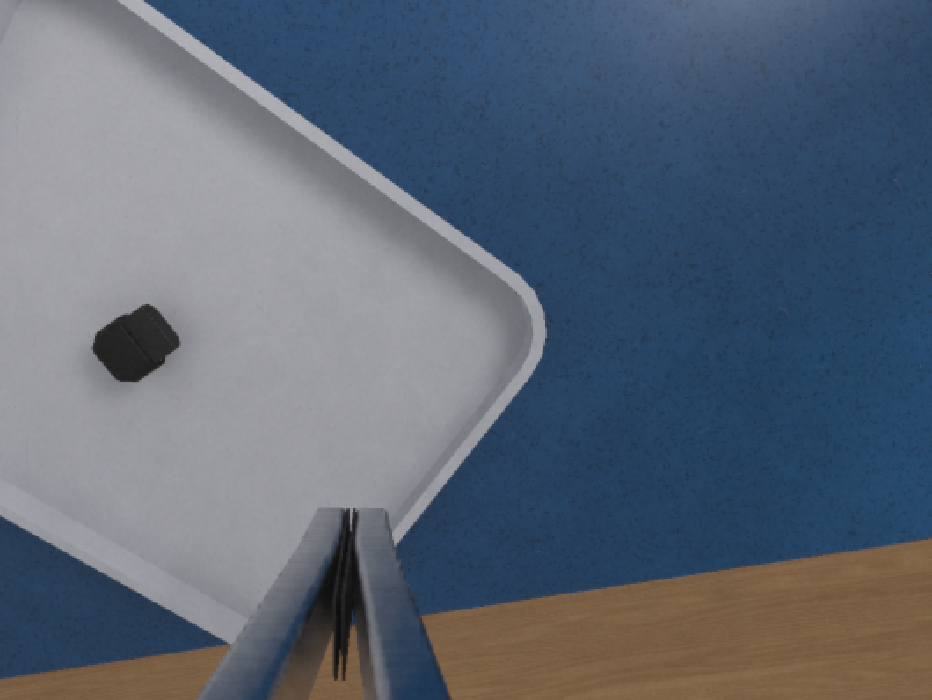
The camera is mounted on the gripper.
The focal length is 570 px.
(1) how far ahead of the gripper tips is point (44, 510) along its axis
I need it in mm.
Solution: 127 mm
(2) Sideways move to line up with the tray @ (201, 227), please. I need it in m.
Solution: 0.075 m to the left
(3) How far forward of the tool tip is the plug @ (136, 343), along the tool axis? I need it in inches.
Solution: 4.5 in
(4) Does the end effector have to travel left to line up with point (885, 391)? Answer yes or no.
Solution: no
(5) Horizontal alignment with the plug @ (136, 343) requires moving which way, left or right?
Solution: left
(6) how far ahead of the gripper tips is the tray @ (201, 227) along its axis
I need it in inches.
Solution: 5.0 in
